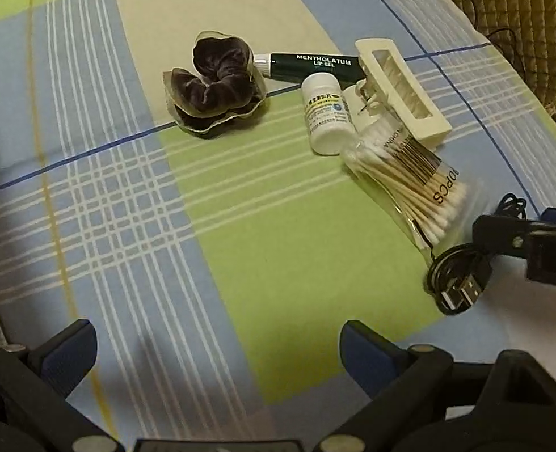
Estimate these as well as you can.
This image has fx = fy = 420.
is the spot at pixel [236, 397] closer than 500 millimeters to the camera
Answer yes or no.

yes

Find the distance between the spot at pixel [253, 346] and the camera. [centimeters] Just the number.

20.8

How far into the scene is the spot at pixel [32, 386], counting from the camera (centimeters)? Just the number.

7.1

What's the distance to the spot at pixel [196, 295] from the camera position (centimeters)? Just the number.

21.4

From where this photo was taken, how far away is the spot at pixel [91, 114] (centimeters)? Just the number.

24.9

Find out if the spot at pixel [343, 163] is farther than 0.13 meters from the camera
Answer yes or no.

yes

